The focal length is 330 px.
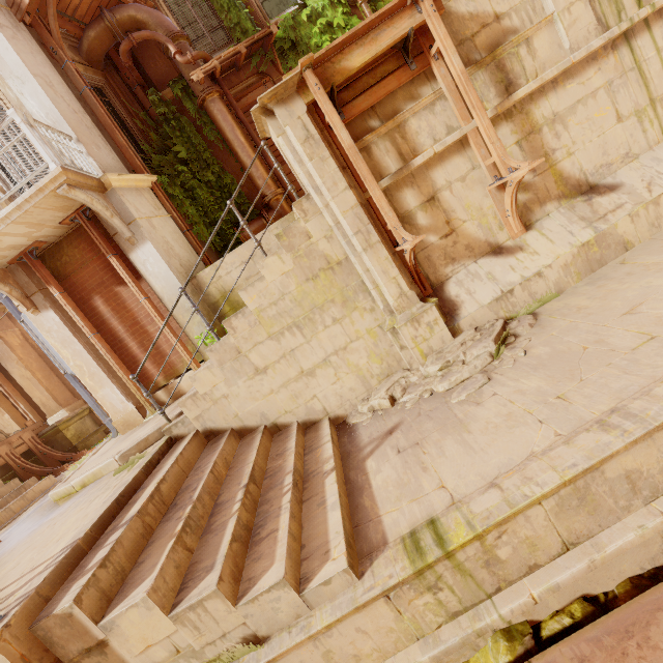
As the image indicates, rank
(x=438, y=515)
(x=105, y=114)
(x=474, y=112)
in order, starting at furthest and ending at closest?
(x=105, y=114) > (x=474, y=112) > (x=438, y=515)

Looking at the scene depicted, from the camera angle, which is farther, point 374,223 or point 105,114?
point 105,114

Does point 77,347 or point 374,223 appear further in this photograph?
point 77,347

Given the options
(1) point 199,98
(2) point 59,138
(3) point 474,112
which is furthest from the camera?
(1) point 199,98

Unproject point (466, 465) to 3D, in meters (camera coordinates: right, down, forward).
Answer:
(1.29, 1.28, 3.17)

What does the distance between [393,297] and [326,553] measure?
132 inches

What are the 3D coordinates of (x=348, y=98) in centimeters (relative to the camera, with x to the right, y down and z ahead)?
(25, -338, 481)

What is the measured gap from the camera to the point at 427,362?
16.4 feet

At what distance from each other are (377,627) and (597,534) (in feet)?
6.28

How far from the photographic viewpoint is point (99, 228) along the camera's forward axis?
7.27 m

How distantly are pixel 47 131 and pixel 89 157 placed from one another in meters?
0.73

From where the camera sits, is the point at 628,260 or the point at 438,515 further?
the point at 628,260

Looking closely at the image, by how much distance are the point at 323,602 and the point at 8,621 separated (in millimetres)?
2381

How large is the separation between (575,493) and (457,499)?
0.88m

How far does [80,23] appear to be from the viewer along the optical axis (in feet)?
25.4

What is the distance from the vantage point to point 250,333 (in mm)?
5195

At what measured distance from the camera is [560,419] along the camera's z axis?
9.91 feet

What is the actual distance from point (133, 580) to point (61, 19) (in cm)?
1109

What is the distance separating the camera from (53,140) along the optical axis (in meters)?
6.04

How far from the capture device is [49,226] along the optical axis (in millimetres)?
6637

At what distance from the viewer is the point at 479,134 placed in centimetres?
490

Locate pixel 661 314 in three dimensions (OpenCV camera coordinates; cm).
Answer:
(344, -18, 346)

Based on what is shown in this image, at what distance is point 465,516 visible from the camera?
267 cm
